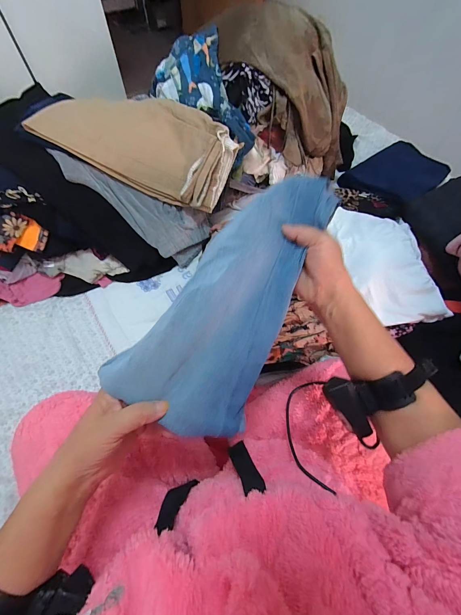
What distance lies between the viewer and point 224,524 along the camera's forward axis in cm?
24.8

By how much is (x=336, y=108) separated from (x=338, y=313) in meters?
0.695

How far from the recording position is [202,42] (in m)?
0.673

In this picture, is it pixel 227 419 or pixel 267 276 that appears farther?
pixel 267 276

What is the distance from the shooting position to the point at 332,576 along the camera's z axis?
203 mm

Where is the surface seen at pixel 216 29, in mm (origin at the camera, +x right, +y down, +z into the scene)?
(-33, -680, 665)

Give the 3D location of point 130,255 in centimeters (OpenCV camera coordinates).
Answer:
(-26.5, -13.8, 72.3)

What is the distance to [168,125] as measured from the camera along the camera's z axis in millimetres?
695

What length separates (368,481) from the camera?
0.440 meters

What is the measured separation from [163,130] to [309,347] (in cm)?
64.9

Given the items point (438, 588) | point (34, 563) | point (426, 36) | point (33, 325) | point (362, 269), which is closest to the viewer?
point (438, 588)

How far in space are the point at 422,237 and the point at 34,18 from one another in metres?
1.668

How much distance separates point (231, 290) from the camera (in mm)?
316

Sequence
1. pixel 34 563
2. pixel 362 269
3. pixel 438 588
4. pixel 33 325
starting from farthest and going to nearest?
pixel 33 325
pixel 362 269
pixel 34 563
pixel 438 588

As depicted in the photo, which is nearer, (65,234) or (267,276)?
(267,276)

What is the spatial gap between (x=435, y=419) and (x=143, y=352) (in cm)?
31.8

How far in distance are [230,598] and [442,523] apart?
0.169 m

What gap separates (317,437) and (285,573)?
0.927ft

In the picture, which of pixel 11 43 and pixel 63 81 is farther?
pixel 63 81

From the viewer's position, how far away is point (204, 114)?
668 mm

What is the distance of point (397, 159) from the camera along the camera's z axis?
97.4 centimetres

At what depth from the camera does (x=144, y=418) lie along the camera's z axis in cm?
26.7

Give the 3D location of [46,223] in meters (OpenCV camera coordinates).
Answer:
(-0.446, -0.203, 0.657)
